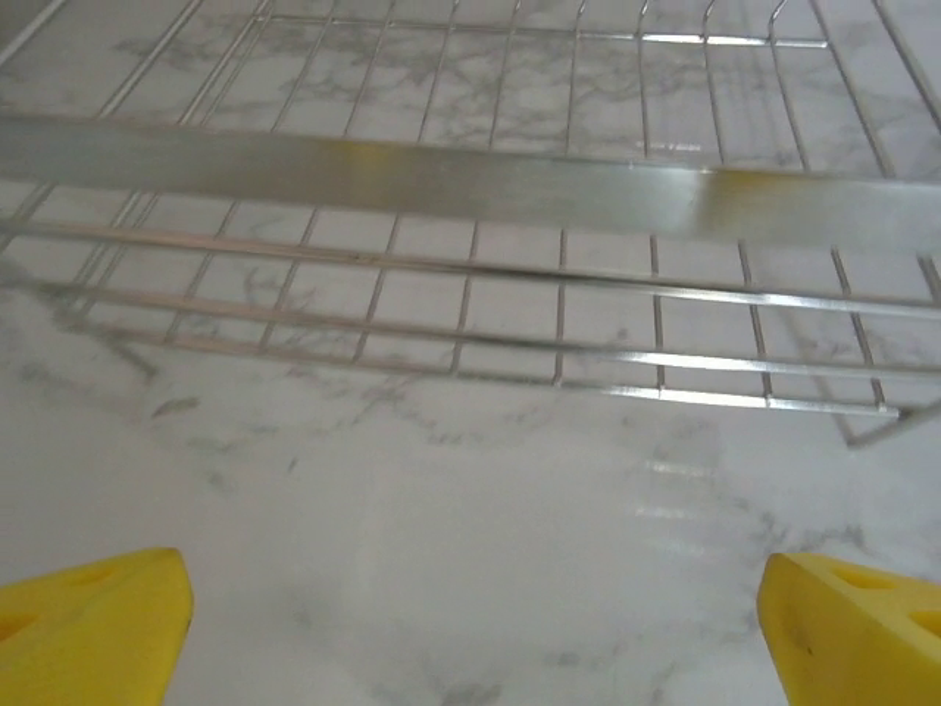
Before grasping, in my camera's picture, do I need to go up or down to point straight at the dish rack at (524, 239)? Return JSON. Answer: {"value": "up"}
Give me the range from the camera to the dish rack. Report lengths in cm. Round it. Return JSON. Answer: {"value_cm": 24}
For alignment with the dish rack, what lateral step should the arm take, in cm? Round it. Return JSON. Positive means right. Answer: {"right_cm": 2}
